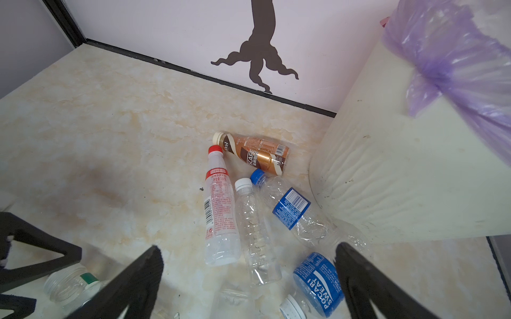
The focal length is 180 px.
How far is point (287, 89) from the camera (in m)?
0.521
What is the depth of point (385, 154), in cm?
19.0
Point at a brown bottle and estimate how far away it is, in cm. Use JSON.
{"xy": [265, 154], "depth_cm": 34.2}
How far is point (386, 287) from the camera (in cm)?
6.3
